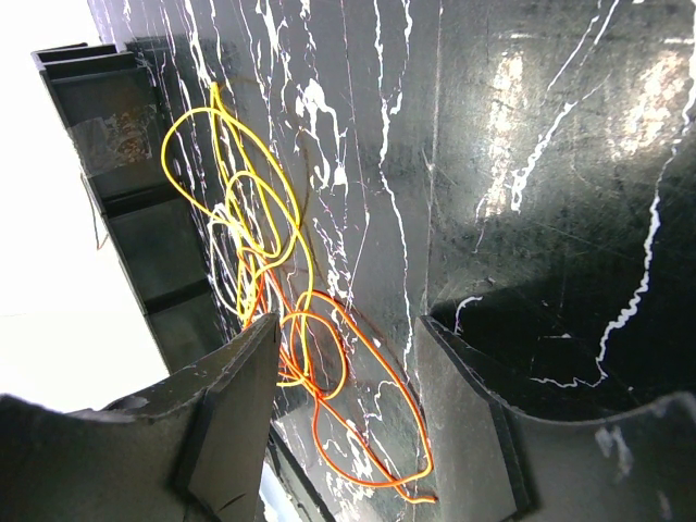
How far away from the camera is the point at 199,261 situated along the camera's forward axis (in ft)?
1.55

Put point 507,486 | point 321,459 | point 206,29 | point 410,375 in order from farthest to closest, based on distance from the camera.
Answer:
point 321,459 > point 206,29 > point 410,375 > point 507,486

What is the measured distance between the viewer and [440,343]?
0.11m

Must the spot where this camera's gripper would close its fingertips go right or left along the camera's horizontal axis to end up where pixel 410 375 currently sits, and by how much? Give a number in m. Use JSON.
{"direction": "right", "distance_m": 0.025}

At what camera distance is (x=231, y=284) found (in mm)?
400

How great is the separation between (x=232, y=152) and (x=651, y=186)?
229 mm

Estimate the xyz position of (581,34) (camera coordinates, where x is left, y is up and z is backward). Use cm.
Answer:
(-4.1, 4.1, -7.5)

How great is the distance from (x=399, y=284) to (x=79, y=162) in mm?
329

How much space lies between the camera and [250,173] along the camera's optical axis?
237 mm

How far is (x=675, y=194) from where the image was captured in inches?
2.82

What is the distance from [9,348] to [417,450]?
769mm

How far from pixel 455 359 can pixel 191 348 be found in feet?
1.58

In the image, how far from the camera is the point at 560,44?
7.8 cm

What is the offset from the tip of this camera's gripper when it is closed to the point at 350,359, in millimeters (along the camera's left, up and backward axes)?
(-1, -29, -71)

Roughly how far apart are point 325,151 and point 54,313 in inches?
28.93

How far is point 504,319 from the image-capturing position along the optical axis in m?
0.12

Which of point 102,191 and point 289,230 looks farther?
point 102,191

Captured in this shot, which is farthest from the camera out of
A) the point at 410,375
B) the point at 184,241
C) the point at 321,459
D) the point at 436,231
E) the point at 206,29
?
the point at 184,241

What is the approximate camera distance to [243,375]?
98 mm

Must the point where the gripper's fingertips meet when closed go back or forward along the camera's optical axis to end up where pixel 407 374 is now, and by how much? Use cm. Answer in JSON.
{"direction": "forward", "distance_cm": 2.5}

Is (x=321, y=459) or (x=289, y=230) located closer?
(x=289, y=230)

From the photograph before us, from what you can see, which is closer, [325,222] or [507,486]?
[507,486]

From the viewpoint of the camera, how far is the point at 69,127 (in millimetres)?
340

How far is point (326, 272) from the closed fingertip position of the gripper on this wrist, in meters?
0.06

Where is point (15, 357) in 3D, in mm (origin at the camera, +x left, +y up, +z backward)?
(558, -152, -698)

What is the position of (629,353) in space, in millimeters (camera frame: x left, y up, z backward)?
(-59, -19, -89)

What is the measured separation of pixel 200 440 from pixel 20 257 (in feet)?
2.43
